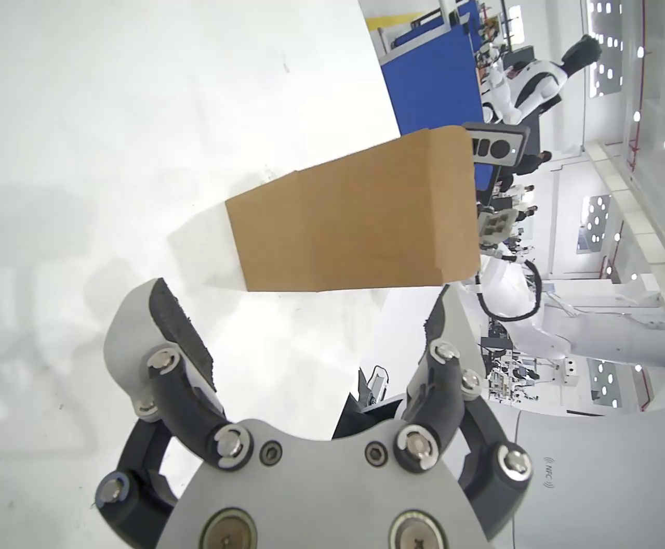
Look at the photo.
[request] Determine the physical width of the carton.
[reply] Around 0.076 metres
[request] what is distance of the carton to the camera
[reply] Around 0.141 metres
